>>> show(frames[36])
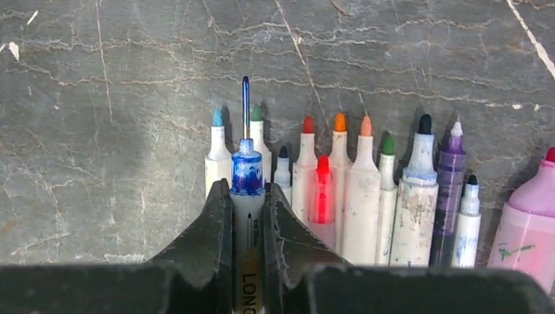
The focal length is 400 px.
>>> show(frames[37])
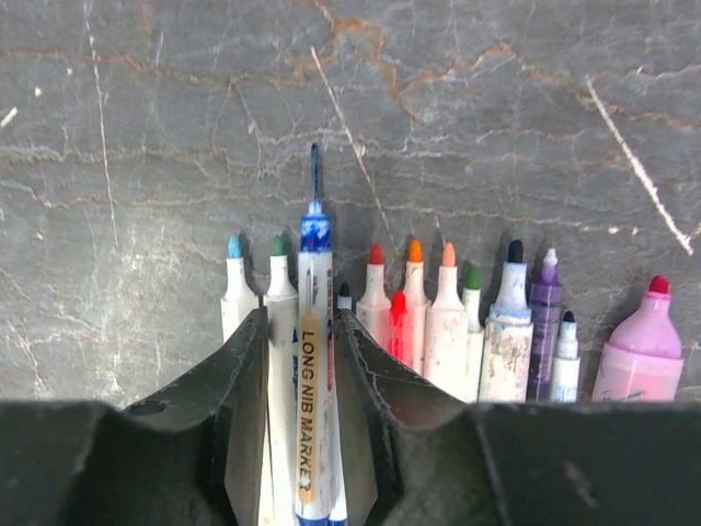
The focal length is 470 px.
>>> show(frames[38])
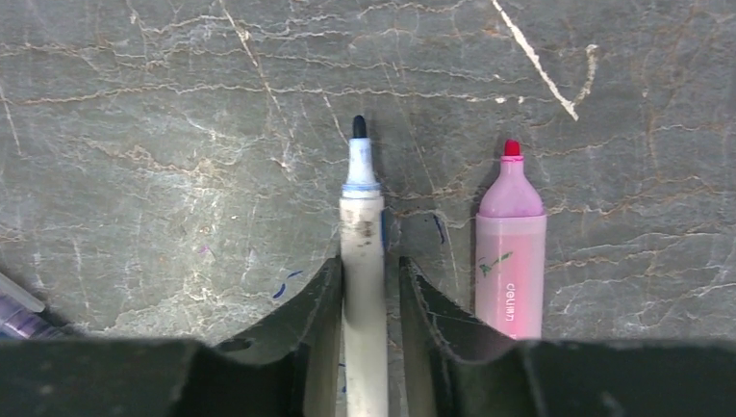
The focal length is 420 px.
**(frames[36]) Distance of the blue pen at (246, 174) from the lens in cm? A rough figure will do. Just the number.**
12

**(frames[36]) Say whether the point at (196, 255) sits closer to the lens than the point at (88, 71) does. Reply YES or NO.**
YES.

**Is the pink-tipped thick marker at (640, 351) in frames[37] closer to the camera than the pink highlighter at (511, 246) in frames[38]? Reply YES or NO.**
NO.

